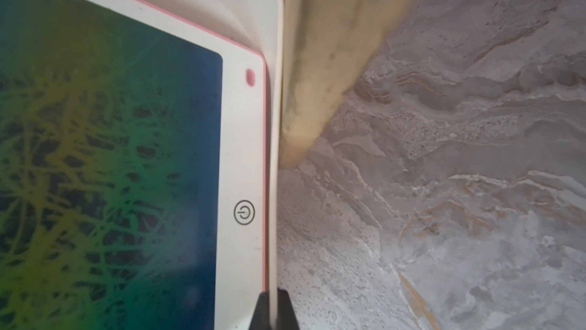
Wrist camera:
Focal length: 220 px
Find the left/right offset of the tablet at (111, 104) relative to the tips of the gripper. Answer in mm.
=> left: 66
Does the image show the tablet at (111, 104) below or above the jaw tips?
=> above
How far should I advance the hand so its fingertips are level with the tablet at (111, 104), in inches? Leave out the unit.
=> 1.2
